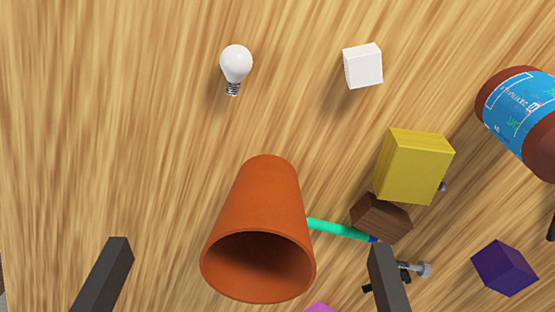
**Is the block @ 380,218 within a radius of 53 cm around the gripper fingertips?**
yes

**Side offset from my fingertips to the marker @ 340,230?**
right by 7.6 cm

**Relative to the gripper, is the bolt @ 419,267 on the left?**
no

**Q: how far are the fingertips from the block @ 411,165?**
20.5 cm

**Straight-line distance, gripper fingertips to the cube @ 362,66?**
17.7 cm

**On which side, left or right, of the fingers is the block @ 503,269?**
right

